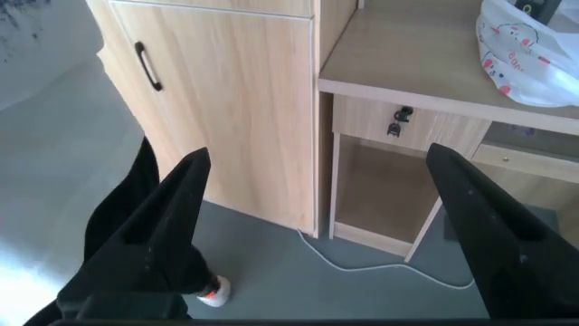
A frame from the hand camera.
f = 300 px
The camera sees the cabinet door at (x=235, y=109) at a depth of 67cm.
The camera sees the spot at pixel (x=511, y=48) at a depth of 46cm.
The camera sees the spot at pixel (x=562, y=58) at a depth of 40cm.
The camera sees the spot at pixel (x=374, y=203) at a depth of 99cm.
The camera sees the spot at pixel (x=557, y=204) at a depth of 104cm.
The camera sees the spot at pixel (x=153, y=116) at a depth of 79cm.
